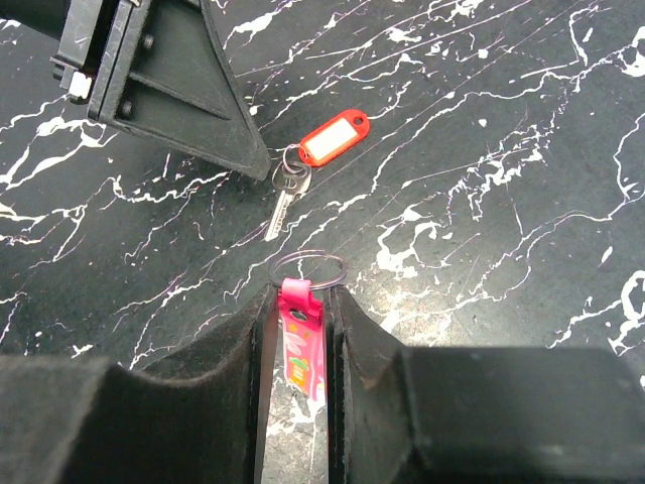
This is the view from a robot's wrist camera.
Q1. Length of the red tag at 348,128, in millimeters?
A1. 50 mm

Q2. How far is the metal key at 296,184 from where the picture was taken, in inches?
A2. 9.7 in

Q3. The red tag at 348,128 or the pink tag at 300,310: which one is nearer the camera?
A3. the pink tag

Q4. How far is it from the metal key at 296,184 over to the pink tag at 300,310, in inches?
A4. 4.7 in

